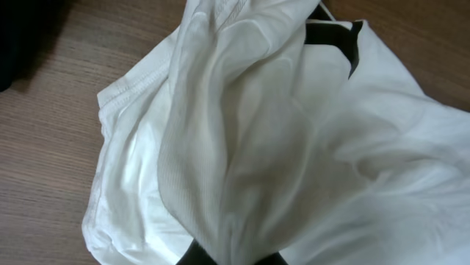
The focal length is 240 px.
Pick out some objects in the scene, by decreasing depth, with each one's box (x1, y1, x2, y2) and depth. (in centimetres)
1. black fabric: [304, 21, 363, 77]; 21.5 cm
2. black fabric: [308, 5, 331, 21]; 20.8 cm

